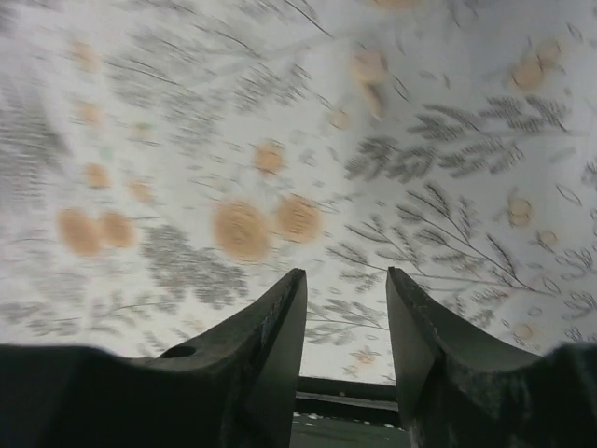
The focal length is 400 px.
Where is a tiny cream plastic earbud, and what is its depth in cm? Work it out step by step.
Position in the image: (367, 67)
Endpoints: (368, 50), (368, 107)
Apparent size = 107 - 50 = 57 px
Physical size ≈ 2.6 cm
Distance = focal length · physical size / apparent size = 400 · 2.6 / 57 = 18.2 cm
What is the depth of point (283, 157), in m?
0.225
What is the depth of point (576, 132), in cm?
17.4
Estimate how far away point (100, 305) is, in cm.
32.7
